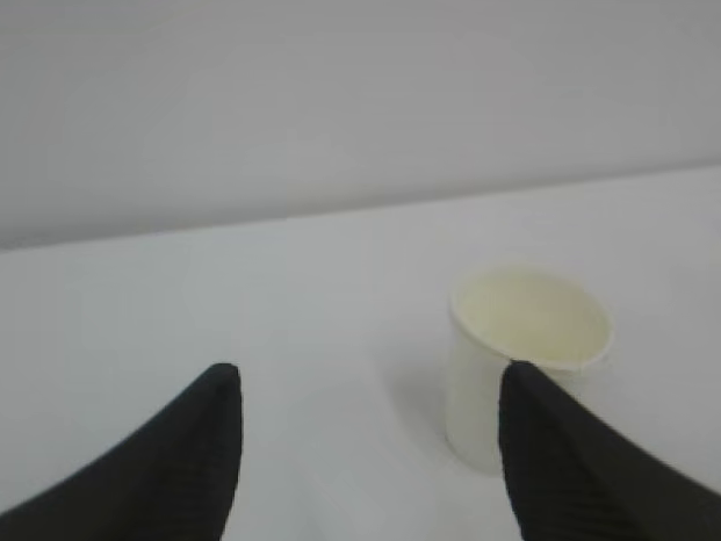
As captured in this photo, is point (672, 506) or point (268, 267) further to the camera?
point (268, 267)

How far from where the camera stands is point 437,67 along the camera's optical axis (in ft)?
1.499

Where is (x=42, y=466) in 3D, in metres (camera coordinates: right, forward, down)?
(-0.150, 0.275, 0.092)

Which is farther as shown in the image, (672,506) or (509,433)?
(509,433)

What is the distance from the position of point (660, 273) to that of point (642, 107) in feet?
0.632

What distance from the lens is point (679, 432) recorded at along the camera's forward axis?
31.2 centimetres

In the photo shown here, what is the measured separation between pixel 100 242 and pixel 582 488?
17.07 inches

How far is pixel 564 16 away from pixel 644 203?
200 mm

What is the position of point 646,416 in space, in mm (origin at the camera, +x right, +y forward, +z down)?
(158, 321, 81)

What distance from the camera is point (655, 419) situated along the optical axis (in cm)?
31.9

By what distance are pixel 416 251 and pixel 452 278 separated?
4.3cm

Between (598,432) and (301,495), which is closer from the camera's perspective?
(598,432)

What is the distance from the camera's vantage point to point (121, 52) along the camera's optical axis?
37.9cm

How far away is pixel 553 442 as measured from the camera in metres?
0.092

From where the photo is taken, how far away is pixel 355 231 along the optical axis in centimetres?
47.8

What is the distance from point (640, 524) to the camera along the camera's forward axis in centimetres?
6.8

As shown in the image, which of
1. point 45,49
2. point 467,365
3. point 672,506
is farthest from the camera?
point 45,49

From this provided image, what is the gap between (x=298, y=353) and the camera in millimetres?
349

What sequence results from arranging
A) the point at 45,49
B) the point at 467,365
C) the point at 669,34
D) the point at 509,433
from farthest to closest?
the point at 669,34
the point at 45,49
the point at 467,365
the point at 509,433

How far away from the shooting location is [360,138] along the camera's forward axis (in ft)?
1.566

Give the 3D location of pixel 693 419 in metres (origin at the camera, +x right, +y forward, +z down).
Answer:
(0.184, 0.320, 0.082)

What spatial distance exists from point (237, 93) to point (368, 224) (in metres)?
0.151

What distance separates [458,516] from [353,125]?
1.021ft
